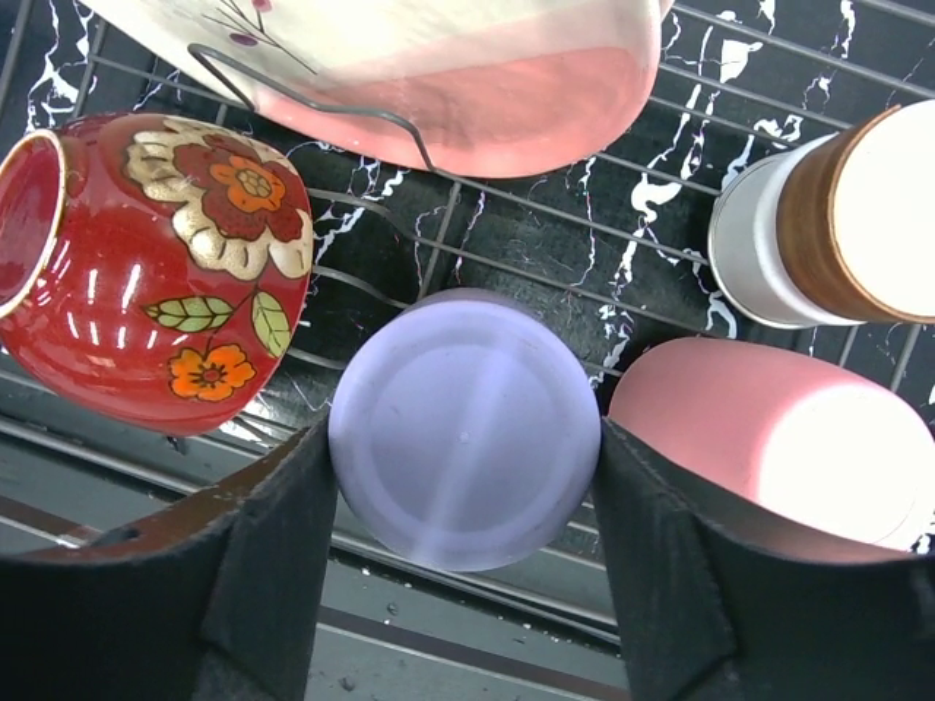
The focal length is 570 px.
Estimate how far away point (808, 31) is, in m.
0.27
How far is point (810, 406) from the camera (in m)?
0.15
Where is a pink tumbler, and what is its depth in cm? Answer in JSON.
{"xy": [760, 453], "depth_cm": 15.2}
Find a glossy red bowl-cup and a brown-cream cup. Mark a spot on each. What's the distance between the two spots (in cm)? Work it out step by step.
Glossy red bowl-cup: at (146, 263), depth ≈ 15.8 cm
Brown-cream cup: at (818, 219), depth ≈ 17.5 cm
Offset across the image ≈ 19.8 cm
Depth offset = 17.5 − 15.8 = 1.7 cm
Distance = √(offset across the image² + depth offset²) = √(19.8² + 1.7²) = 19.9 cm
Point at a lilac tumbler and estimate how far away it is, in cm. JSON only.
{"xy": [465, 395], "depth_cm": 12.4}
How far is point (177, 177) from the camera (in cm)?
16.4
